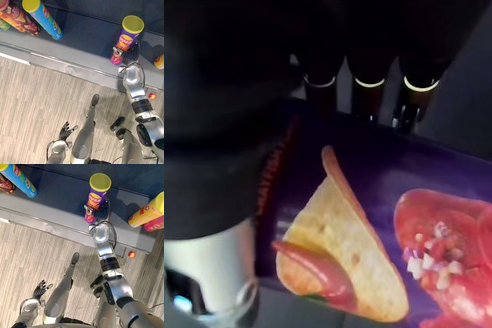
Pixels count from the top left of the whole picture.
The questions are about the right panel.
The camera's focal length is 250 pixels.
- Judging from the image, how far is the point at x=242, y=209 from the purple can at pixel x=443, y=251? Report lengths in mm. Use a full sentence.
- The point at x=242, y=209 and the purple can at pixel x=443, y=251 sit about 67 mm from each other.
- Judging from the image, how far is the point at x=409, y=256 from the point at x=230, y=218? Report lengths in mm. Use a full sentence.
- The point at x=409, y=256 and the point at x=230, y=218 sit about 60 mm from each other.
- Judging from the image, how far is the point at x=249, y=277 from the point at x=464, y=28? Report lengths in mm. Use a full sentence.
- The point at x=249, y=277 and the point at x=464, y=28 sit about 95 mm from each other.
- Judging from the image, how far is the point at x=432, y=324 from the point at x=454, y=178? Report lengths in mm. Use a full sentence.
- The point at x=432, y=324 and the point at x=454, y=178 sit about 53 mm from each other.
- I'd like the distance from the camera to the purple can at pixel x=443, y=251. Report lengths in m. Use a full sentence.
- Looking through the camera, the purple can at pixel x=443, y=251 is about 0.084 m away.
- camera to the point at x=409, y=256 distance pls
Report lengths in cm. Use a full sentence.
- The point at x=409, y=256 has a depth from the camera of 8.5 cm.
